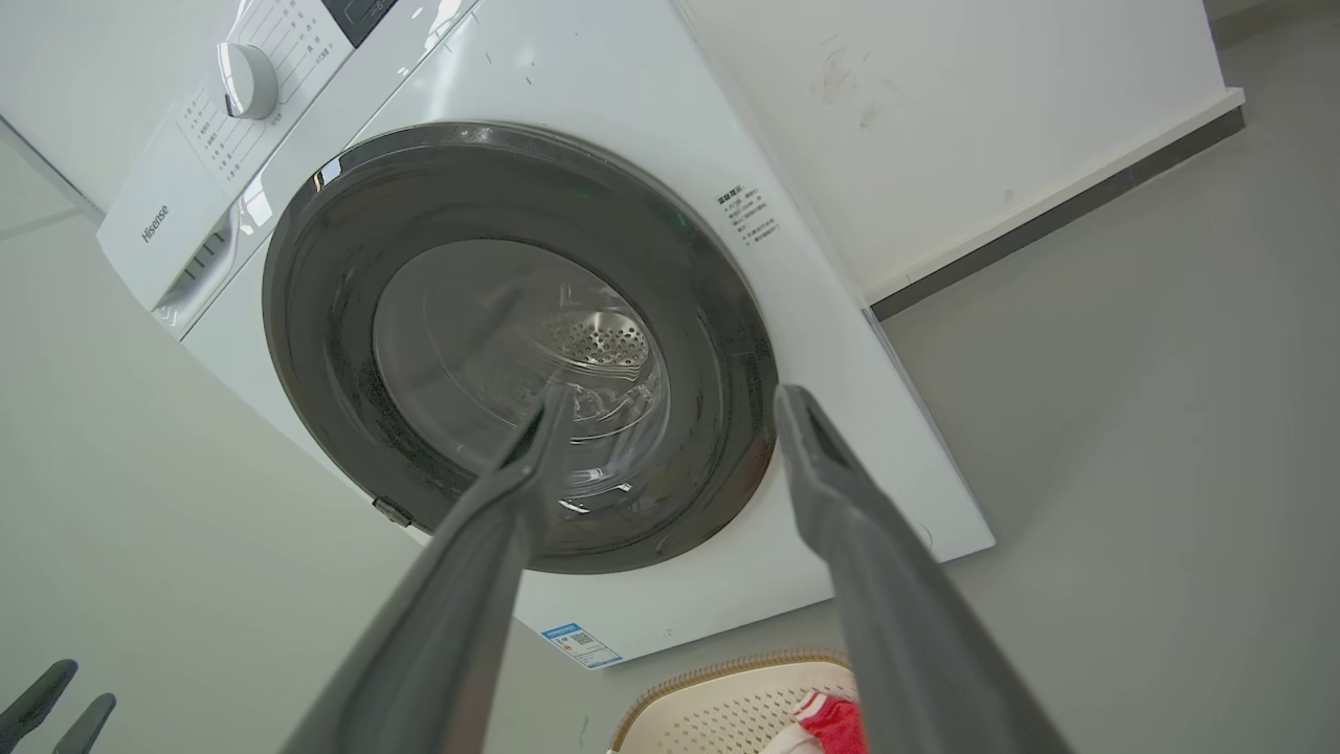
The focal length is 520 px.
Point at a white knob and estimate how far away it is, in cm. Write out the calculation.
Location: (244, 92)
Endpoints: (240, 118), (250, 45)
Size in pixels = √((250 - 240)² + (118 - 45)²) = 74 px
Physical size ≈ 5.6 cm
Depth = focal length · physical size / size in pixels = 520 · 5.6 / 74 = 39.4 cm
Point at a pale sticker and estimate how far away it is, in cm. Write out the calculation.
Location: (741, 202)
Endpoints: (734, 188), (764, 238)
Size in pixels = √((764 - 734)² + (238 - 188)²) = 58 px
Physical size ≈ 4.5 cm
Depth = focal length · physical size / size in pixels = 520 · 4.5 / 58 = 40.3 cm
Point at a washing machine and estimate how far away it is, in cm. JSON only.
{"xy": [458, 207], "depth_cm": 40.0}
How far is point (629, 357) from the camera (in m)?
0.55
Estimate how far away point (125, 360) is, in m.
1.07
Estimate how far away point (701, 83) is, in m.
0.36
